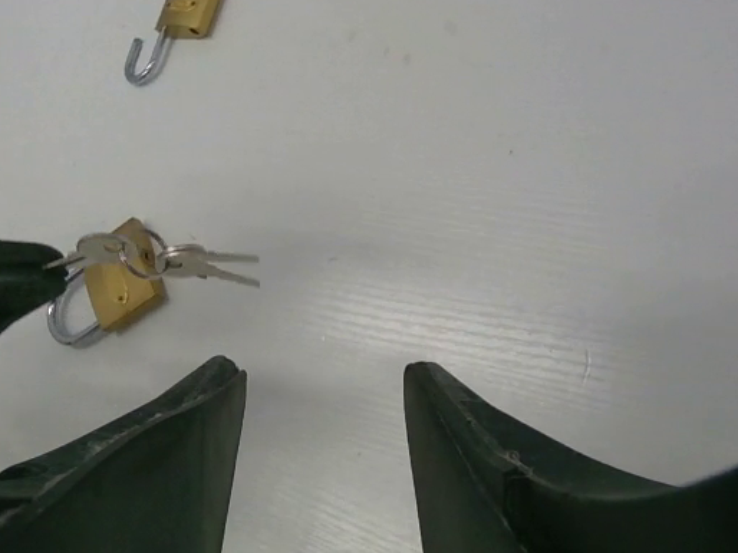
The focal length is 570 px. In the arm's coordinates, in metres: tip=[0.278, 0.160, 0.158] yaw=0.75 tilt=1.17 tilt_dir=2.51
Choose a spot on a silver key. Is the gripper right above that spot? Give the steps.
Silver key: at (96, 249)
Where the gripper would land: (453, 408)
Offset right in the picture ~ -0.084 m
Offset up in the picture ~ 0.046 m
Picture right, in the arm's axes = (cos(yaw), sin(yaw)) = (cos(0.75), sin(0.75)) = (0.732, 0.682)
Picture up, in the arm's axes = (-sin(yaw), cos(yaw)) = (-0.682, 0.732)
Move = offset right * picture right + offset up * picture up = -0.084 * (0.732, 0.682) + 0.046 * (-0.682, 0.732) = (-0.093, -0.024) m
Target = tip + move = (0.278, 0.160) + (-0.093, -0.024) = (0.185, 0.136) m
Distance to move = sqrt((-0.093)**2 + (-0.024)**2) = 0.096 m
Lined up (within 0.02 m)? 0.096 >= 0.02, so no
